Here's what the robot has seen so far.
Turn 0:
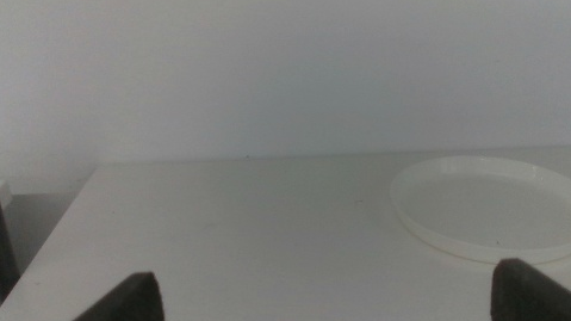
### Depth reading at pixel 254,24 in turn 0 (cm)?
60.1

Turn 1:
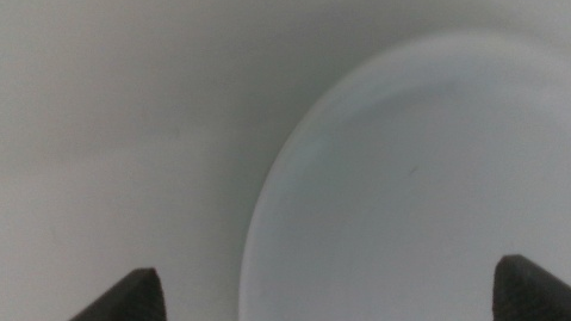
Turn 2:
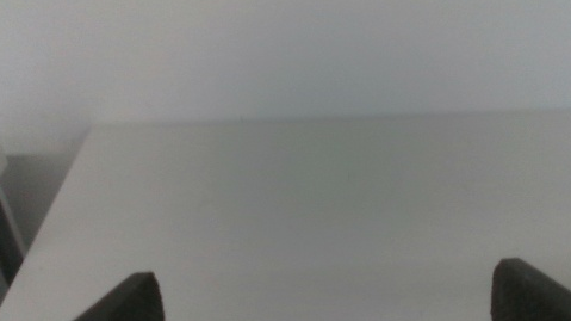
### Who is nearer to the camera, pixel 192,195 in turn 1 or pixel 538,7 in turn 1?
pixel 192,195 in turn 1

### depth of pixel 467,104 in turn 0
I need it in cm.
63.9

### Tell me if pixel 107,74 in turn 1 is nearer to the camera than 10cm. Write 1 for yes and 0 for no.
0

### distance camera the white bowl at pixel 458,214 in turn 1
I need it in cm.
21.7

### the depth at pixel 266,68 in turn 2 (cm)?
62.7

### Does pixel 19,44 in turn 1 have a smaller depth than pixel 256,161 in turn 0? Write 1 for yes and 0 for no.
1

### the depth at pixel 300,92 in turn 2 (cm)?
64.3

